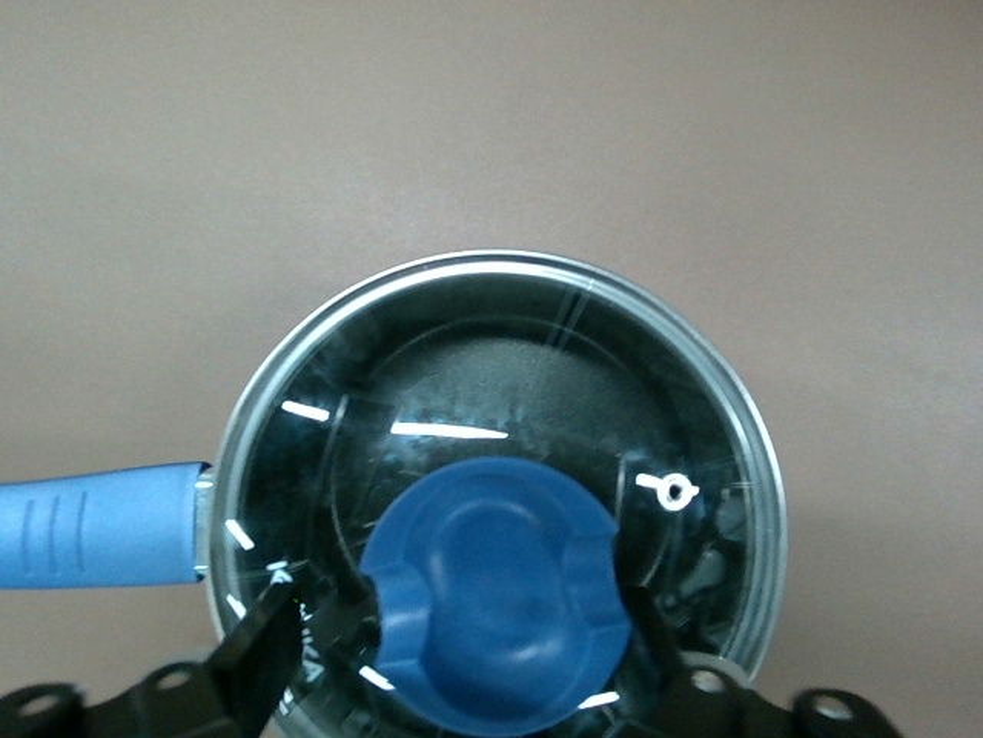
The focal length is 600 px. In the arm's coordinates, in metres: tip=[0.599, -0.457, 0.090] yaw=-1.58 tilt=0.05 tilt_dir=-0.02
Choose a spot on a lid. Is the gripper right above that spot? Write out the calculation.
Lid: pixel (533, 360)
Going straight down, the gripper lands at: (458, 600)
Error right in the image ~ 0.026 m
Error up in the image ~ 0.065 m
Image right, in the arm's axes = (cos(yaw), sin(yaw)) = (cos(-1.58), sin(-1.58)) = (-0.009, -1.000)
Image up, in the arm's axes = (-sin(yaw), cos(yaw)) = (1.000, -0.009)
Move = error right * image right + error up * image up = 0.026 * (-0.009, -1.000) + 0.065 * (1.000, -0.009) = (0.065, -0.027) m
Target = tip + move = (0.599, -0.457) + (0.065, -0.027) = (0.664, -0.484) m
Distance to move = sqrt(0.065**2 + (-0.027)**2) = 0.070 m
Lined up (within 0.02 m)? 0.070 >= 0.02, so no
